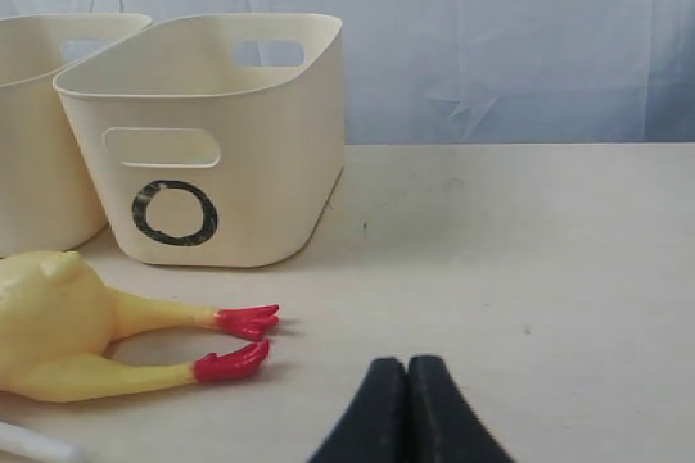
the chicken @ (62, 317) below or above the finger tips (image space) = above
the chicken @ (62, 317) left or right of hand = left
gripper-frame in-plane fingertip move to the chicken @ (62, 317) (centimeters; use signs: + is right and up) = [-19.3, -10.0]
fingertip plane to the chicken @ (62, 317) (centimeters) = 22.5
